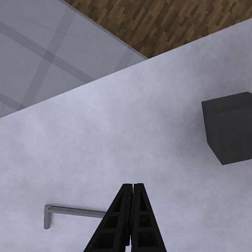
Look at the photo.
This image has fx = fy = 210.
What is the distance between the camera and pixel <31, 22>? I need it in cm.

18.5 cm

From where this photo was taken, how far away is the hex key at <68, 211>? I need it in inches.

9.3 in

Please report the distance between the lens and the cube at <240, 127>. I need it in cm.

14.8 cm

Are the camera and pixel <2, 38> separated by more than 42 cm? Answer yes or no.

No

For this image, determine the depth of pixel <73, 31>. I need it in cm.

18.4 cm

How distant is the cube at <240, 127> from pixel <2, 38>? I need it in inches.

8.1 in

